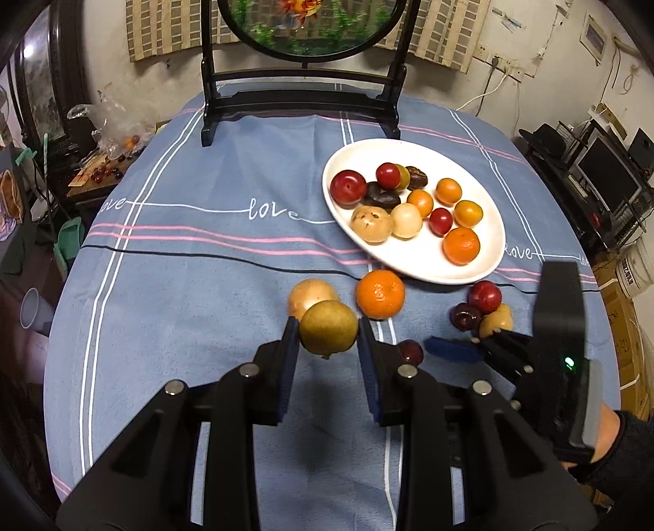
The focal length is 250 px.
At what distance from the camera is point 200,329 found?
203 millimetres

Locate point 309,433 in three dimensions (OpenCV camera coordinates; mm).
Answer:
(-14, 140, 166)

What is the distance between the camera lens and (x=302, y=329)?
0.370 ft

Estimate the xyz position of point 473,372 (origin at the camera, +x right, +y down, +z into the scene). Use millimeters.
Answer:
(153, 118, 209)

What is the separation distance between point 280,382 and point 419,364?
18.1 centimetres

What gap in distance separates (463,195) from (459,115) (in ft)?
1.247

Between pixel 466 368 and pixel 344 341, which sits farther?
pixel 466 368

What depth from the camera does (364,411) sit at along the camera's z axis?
182mm

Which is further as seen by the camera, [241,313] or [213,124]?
[213,124]

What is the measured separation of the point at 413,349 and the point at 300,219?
18.3 centimetres

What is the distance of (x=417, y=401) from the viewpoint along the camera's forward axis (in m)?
0.062

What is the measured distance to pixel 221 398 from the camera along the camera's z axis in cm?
6.2

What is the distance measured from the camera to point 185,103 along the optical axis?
888mm

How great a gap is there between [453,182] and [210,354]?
1.164 ft

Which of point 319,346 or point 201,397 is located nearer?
point 201,397

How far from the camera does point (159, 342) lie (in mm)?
187

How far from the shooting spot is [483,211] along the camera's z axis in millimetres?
315
